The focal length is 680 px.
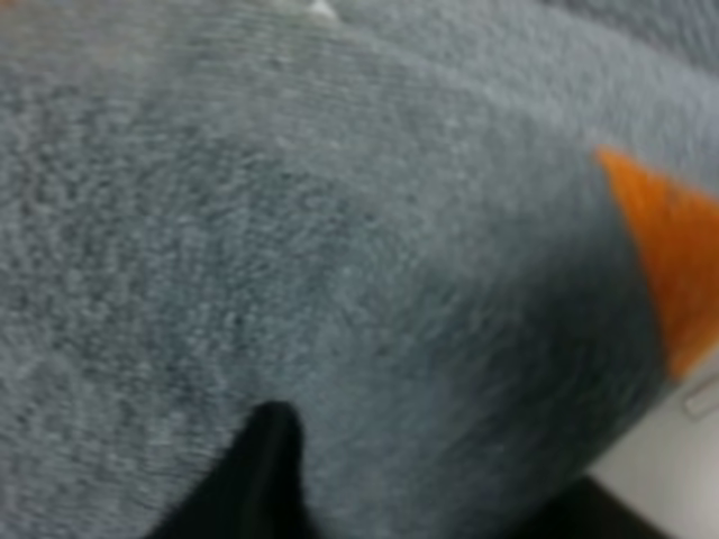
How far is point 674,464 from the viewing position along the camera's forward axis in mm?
116
